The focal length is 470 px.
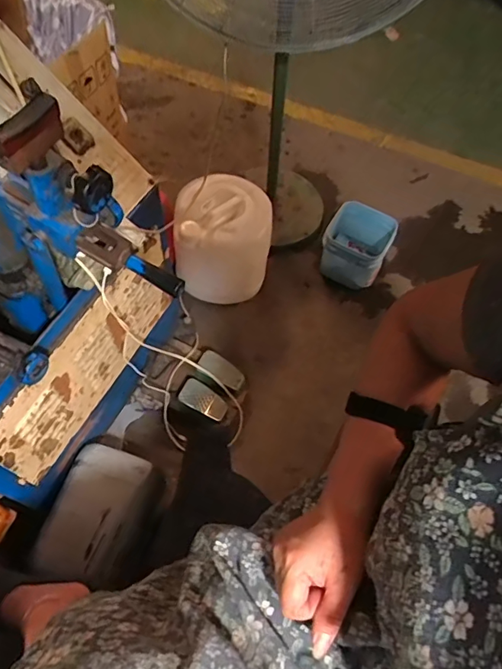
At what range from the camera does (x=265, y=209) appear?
1475 millimetres

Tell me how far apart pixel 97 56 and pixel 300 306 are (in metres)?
0.93

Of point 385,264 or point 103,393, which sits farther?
point 385,264

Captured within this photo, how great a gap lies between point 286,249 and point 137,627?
1.38 m

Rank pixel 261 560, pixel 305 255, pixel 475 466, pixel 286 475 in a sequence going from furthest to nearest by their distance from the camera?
pixel 305 255 > pixel 286 475 > pixel 261 560 > pixel 475 466

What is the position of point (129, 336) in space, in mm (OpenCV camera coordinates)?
(-283, 5, 1097)

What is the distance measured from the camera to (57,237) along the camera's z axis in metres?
0.61

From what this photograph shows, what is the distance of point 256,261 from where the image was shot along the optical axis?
147.9 centimetres

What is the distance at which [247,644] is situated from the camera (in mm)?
438

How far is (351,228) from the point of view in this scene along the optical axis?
1.75 meters

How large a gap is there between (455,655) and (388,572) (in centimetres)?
7.8

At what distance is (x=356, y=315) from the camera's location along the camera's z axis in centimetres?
166.2

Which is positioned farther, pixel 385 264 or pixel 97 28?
pixel 385 264

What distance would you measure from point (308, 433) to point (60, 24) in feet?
4.10

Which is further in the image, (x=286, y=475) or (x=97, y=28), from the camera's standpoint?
(x=286, y=475)

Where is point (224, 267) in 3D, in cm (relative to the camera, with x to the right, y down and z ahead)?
(-8.3, -20.5, 144.7)

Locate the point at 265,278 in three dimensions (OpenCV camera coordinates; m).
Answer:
(0.049, -0.188, 1.578)

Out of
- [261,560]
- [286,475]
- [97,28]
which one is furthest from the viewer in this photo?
[286,475]

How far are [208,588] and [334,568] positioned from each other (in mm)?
167

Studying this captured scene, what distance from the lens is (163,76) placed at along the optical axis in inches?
86.08

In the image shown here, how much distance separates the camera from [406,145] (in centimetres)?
206.1

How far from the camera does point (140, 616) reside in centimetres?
51.1

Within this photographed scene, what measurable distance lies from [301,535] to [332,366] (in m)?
1.23
